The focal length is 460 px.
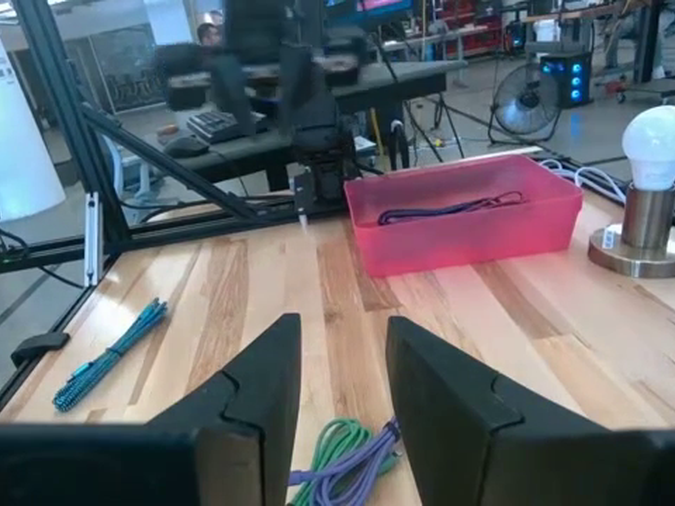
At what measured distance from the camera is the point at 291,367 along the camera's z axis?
3.21 inches

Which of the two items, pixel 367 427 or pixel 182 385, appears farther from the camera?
pixel 182 385

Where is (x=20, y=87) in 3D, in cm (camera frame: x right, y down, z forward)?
(-228.5, -119.2, 312.0)

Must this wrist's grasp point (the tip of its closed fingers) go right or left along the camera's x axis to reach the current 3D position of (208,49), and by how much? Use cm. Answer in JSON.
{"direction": "left", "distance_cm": 11.3}

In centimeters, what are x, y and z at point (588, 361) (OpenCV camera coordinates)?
(19.5, 8.5, 37.3)

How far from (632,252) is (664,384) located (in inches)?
6.78

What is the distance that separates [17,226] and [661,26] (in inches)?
216.54

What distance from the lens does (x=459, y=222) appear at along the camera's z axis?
50.2 cm

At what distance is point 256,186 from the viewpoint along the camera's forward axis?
100.8 cm

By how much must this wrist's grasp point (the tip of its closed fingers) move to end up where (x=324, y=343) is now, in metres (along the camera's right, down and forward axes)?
(-0.015, 0.066, 0.324)

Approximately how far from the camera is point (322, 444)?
32.3cm

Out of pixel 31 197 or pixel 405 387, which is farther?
pixel 31 197

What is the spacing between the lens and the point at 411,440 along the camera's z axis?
8.9cm

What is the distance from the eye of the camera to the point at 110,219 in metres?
0.688

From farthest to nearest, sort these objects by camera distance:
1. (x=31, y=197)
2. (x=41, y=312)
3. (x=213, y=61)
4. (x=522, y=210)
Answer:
1. (x=31, y=197)
2. (x=41, y=312)
3. (x=522, y=210)
4. (x=213, y=61)

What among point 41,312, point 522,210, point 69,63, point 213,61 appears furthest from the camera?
point 41,312

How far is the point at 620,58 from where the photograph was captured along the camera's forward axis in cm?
420.4

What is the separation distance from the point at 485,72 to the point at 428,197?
15.760 feet

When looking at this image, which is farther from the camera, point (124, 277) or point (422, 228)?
point (124, 277)

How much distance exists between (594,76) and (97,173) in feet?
14.798

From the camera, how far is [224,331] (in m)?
0.473

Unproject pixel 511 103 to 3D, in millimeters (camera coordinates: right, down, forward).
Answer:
(1339, -1163, 3676)

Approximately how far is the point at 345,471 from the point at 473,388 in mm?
259

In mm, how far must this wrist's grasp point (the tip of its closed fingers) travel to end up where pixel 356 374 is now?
293

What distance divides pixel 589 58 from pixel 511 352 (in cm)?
415.1

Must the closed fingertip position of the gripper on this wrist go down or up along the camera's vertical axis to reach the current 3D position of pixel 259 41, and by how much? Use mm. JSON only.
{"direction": "up", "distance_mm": 204}

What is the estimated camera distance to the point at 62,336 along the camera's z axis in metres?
0.493
